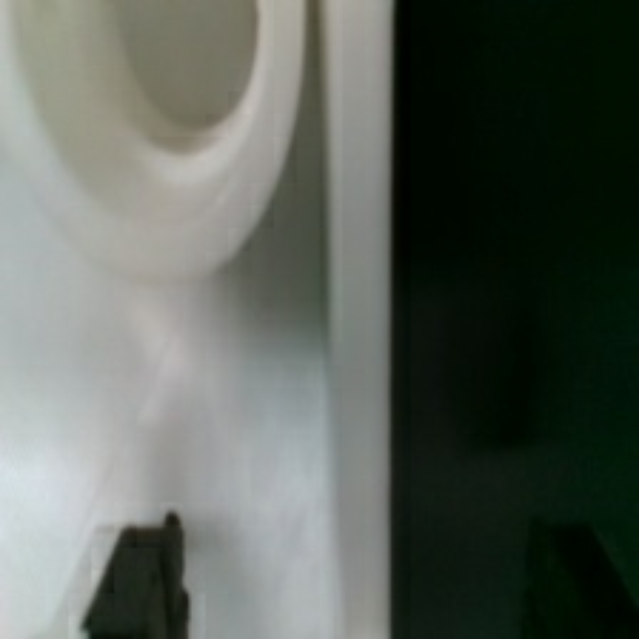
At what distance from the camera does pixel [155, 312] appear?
9.7 cm
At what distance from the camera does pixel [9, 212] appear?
9.1 cm
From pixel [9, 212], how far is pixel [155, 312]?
3.0 cm
